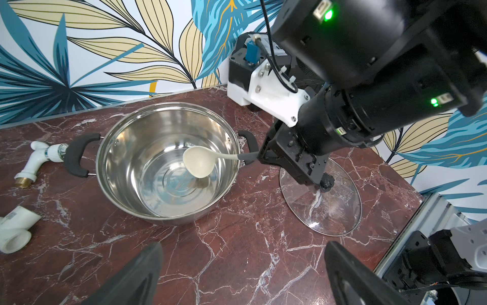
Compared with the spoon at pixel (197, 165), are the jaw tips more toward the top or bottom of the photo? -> The jaw tips are closer to the bottom edge than the spoon at pixel (197, 165).
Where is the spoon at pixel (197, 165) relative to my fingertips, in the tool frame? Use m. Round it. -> Measured from the fingertips in the end effector's frame, the spoon at pixel (197, 165) lies 0.11 metres to the left, 0.12 metres down and 0.29 metres forward.
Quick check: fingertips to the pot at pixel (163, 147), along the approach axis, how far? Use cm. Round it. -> Along where the gripper points, the separation between its tips and the pot at pixel (163, 147) is 33 centimetres.
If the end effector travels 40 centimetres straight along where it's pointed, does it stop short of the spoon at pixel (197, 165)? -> No
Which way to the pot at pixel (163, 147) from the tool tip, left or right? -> Aligning the TCP with the pot at pixel (163, 147) requires a shift to the left.
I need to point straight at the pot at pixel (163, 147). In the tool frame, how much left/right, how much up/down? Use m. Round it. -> To center the pot at pixel (163, 147) on the tool axis, the gripper moves 0.20 metres to the left and 0.10 metres down.
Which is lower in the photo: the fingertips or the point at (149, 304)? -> The point at (149, 304) is lower in the photo.
